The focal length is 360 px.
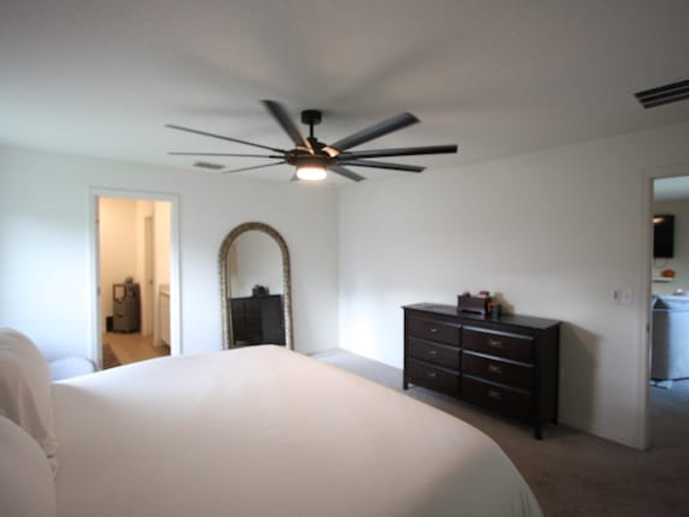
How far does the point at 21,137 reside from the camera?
2996mm

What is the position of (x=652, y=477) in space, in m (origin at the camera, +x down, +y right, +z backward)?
(1.49, 2.10, -2.42)

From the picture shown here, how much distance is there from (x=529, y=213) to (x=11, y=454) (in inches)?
148

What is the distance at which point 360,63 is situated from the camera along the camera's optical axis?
70.5 inches

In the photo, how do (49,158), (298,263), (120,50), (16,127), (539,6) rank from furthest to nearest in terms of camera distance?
(298,263), (49,158), (16,127), (120,50), (539,6)

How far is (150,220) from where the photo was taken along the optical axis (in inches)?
246

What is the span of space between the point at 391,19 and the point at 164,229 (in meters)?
5.08

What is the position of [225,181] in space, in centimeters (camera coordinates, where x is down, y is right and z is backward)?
(-96, -148, -445)

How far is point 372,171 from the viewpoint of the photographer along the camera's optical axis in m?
4.33

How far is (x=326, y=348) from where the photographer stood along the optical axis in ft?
17.7

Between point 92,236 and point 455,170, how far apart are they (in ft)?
12.8

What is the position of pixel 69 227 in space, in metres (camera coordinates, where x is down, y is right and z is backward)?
(-0.31, -2.71, -3.54)

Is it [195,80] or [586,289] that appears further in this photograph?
[586,289]

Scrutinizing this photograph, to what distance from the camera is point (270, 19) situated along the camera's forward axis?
146cm

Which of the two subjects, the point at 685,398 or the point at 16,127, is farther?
the point at 685,398

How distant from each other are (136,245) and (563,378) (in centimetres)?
695

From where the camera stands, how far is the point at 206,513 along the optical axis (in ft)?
3.61

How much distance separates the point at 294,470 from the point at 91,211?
3.55 m

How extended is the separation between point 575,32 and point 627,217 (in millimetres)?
1921

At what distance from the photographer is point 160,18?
4.75ft

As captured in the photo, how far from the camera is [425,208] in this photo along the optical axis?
171 inches

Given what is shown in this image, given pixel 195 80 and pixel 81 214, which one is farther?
pixel 81 214

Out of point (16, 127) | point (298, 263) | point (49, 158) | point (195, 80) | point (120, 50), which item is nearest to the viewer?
point (120, 50)
